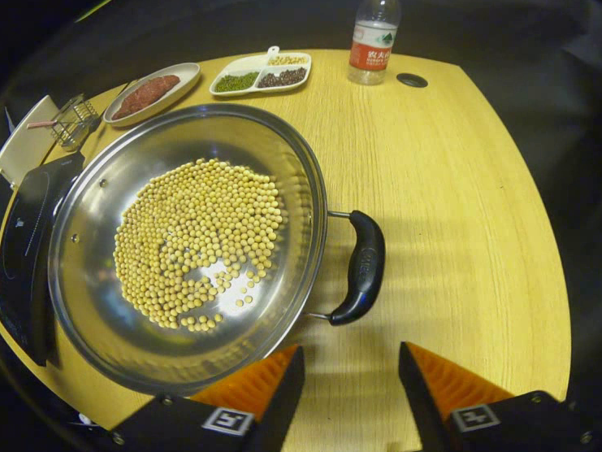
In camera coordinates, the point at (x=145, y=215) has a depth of 24.8 cm.
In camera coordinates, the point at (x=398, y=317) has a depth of 18.6 cm.
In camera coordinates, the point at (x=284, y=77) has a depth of 35.1 cm.
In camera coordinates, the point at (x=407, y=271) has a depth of 20.4 cm.
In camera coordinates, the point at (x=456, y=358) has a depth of 16.2 cm.
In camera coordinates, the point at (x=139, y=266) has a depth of 22.1 cm.
